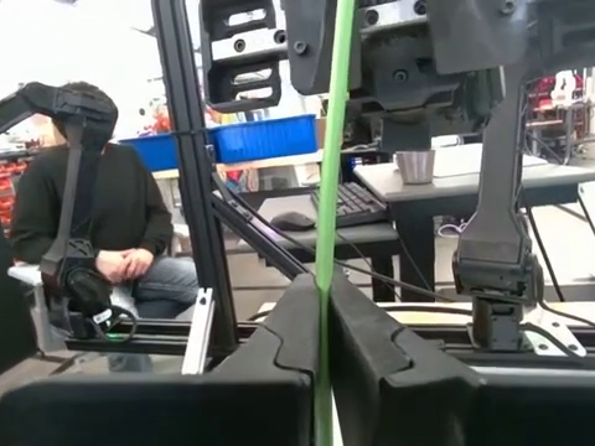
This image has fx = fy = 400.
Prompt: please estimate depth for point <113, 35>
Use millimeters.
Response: ~3368 millimeters

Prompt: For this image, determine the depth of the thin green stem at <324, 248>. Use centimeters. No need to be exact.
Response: ~10 centimeters

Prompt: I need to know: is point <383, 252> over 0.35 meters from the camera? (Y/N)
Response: Y

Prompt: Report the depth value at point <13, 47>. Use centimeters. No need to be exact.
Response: ~266 centimeters

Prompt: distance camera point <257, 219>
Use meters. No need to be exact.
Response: ~0.54 meters

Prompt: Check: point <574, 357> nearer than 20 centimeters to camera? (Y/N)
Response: N

